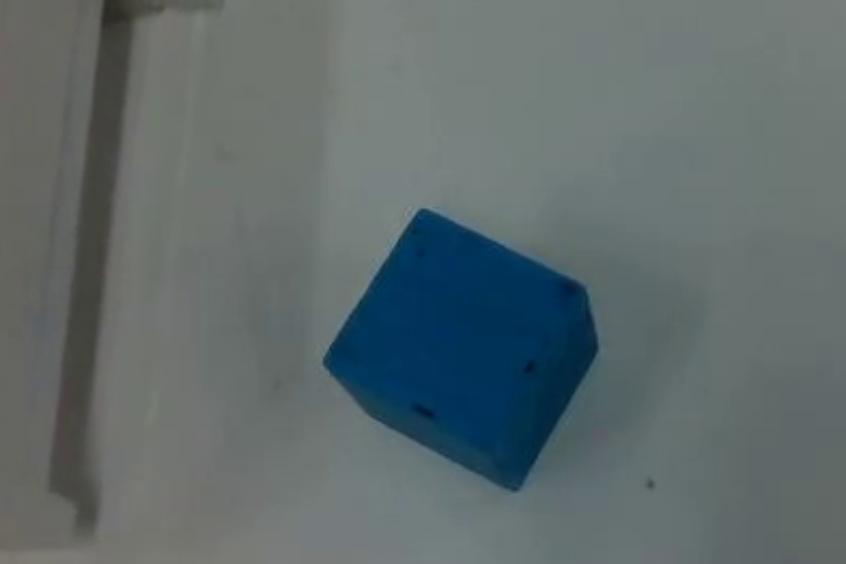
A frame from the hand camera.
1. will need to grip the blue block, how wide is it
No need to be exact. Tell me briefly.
Around 6 centimetres across.
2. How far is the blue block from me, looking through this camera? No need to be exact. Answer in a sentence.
It's roughly 33 centimetres from the lens.
